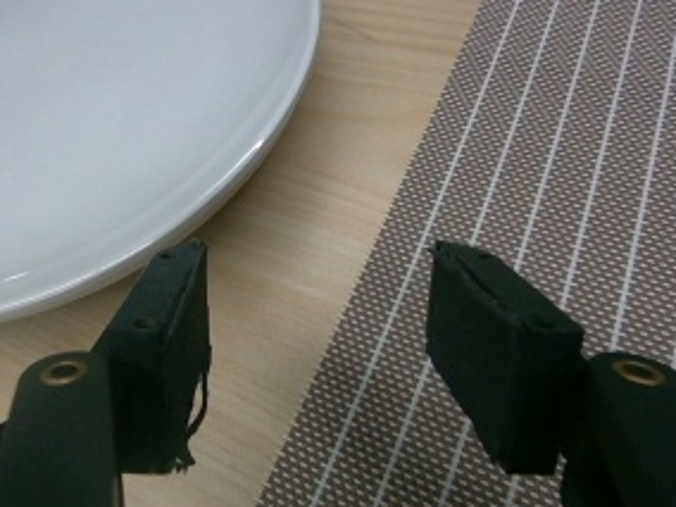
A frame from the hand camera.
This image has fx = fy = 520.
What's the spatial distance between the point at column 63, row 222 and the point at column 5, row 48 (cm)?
10.0

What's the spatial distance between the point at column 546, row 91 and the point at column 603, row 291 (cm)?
7.0

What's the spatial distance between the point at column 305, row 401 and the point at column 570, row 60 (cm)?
14.1

